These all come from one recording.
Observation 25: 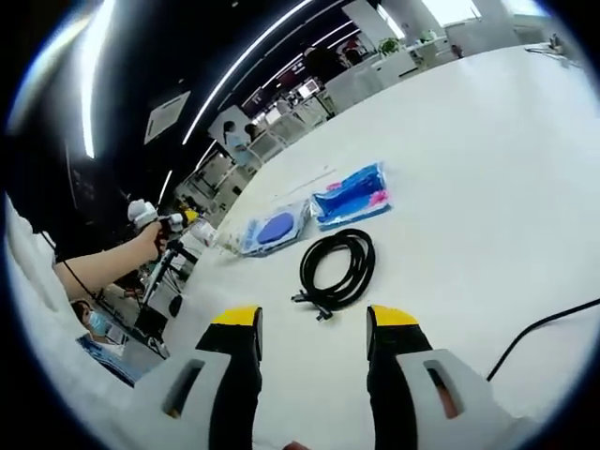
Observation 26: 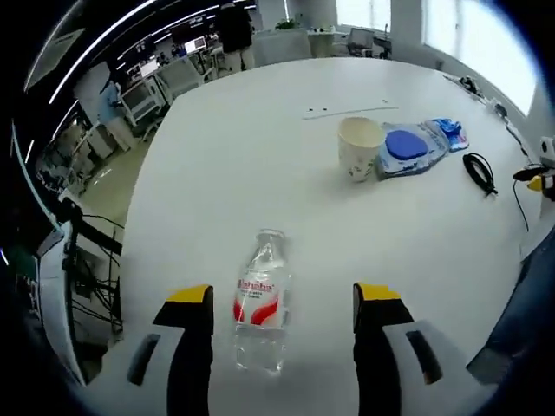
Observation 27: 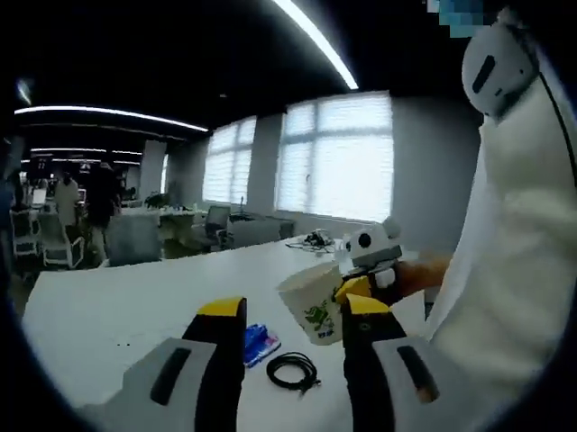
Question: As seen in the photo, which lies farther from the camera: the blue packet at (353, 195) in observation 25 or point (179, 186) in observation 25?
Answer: Between point (179, 186) in observation 25 and the blue packet at (353, 195) in observation 25, the one that lies farther from the camera is point (179, 186) in observation 25.

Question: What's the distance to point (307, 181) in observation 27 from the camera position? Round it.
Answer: In camera coordinates, point (307, 181) in observation 27 has a depth of 2.68m.

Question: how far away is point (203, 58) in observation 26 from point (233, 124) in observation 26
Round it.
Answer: Point (233, 124) in observation 26 and point (203, 58) in observation 26 sit about 3.21m from each other.

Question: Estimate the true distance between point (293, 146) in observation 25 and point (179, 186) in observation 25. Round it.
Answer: As the crow flies, point (293, 146) in observation 25 to point (179, 186) in observation 25 is 5.16m.

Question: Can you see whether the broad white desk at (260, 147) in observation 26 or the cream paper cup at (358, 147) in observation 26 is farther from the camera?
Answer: As for the broad white desk at (260, 147) in observation 26 and the cream paper cup at (358, 147) in observation 26, the farther away is the broad white desk.

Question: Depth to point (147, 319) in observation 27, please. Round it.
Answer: The range from the camera to point (147, 319) in observation 27 is 0.38m.

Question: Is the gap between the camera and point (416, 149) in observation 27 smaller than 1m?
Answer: No

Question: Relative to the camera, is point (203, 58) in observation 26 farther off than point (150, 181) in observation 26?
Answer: Yes

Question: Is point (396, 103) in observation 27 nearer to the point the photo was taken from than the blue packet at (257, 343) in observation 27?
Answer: No

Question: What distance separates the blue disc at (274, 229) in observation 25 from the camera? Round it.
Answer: The z-distance from the camera to the blue disc at (274, 229) in observation 25 is 0.43m.

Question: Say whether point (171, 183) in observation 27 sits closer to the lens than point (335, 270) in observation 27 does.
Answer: No

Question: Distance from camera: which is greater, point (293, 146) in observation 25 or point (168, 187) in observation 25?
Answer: In terms of distance to the camera, between point (293, 146) in observation 25 and point (168, 187) in observation 25 the larger belongs to point (168, 187) in observation 25.

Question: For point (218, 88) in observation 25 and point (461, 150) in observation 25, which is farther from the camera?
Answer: Between point (218, 88) in observation 25 and point (461, 150) in observation 25, the greater distance from the camera belongs to point (218, 88) in observation 25.

